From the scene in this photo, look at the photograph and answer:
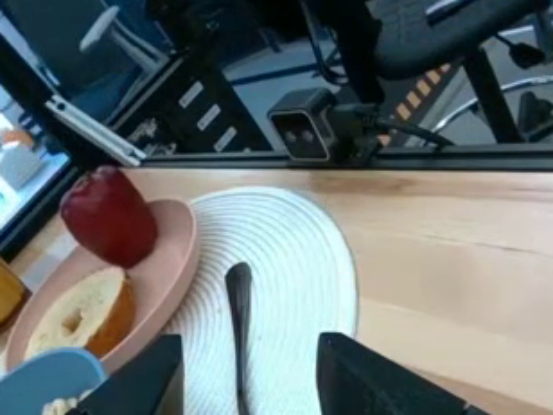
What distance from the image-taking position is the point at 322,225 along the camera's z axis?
415 millimetres

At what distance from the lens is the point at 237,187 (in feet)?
1.726

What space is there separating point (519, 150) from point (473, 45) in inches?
41.90

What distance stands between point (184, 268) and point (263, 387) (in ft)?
0.440

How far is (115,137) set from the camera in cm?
75.3

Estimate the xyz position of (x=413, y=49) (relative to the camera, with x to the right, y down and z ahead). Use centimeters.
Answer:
(29.8, -34.8, 138.3)

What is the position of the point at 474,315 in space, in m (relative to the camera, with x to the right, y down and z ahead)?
(0.093, 0.052, 0.289)

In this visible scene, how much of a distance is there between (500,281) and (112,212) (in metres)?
0.307

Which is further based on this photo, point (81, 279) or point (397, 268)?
point (81, 279)

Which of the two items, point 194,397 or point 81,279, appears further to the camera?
point 81,279

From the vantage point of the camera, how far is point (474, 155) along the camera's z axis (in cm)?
38.5

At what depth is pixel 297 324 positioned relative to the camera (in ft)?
1.132

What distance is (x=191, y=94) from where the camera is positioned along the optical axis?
3.080ft

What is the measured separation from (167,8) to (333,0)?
52.3 cm

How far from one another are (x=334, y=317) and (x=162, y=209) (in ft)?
0.797

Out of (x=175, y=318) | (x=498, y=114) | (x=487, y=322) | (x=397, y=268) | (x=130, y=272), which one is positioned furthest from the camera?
(x=498, y=114)

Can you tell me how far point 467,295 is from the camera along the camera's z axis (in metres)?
0.300

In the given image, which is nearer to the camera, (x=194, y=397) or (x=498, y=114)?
(x=194, y=397)

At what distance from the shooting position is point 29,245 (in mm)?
743

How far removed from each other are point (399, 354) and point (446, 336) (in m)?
0.024

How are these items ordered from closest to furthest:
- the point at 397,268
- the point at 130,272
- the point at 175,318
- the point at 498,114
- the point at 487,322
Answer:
the point at 487,322 < the point at 397,268 < the point at 175,318 < the point at 130,272 < the point at 498,114

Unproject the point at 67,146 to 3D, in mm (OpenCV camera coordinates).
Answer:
(-294, -86, 795)

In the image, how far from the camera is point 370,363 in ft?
0.297
